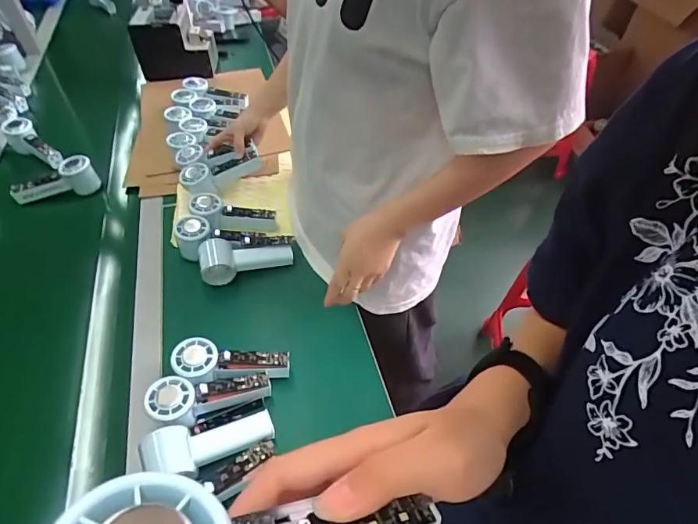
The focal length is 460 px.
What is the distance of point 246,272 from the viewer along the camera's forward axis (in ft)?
2.381

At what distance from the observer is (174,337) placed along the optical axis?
2.272 feet

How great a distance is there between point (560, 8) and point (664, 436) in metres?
0.385

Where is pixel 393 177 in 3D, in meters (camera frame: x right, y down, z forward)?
(0.058, -0.111, 0.597)

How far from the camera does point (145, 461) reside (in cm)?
50.8

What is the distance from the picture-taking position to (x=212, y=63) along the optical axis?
44.37 inches

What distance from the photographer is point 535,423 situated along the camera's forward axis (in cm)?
27.1

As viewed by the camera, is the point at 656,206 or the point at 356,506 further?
the point at 656,206

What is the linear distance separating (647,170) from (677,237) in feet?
0.115

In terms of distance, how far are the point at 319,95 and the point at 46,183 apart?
0.597 meters

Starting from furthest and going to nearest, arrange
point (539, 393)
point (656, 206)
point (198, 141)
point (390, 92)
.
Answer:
point (198, 141) > point (390, 92) > point (539, 393) > point (656, 206)

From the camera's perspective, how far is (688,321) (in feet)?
0.636

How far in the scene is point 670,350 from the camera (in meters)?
0.197

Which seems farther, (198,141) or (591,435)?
(198,141)

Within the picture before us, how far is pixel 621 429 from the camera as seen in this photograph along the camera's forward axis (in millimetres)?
213

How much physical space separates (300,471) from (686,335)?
6.86 inches

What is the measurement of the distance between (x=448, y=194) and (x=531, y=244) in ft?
5.542

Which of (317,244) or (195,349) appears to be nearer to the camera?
(195,349)

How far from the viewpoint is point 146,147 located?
3.150 feet

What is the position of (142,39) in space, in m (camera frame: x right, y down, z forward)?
(-0.469, -0.505, 1.034)

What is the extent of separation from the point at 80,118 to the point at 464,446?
147.8 centimetres

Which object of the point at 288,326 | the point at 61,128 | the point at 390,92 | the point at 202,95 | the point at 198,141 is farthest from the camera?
the point at 61,128

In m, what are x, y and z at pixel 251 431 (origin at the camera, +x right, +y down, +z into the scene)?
(-0.117, 0.202, 0.544)
